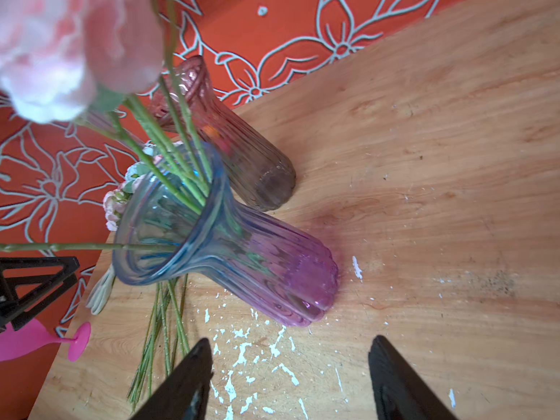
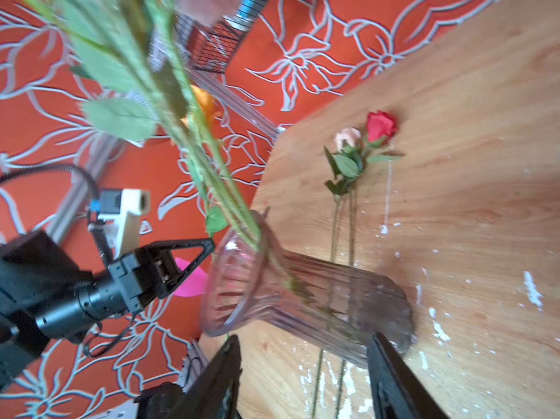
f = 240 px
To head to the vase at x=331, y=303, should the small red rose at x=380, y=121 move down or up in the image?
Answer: Down
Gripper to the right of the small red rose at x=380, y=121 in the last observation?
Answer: No
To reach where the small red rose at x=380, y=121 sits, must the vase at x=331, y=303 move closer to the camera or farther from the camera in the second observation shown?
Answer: Farther
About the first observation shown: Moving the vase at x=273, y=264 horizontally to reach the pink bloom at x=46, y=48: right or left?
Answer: Left
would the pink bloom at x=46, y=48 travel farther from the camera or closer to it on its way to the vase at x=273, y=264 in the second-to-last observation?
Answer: Farther
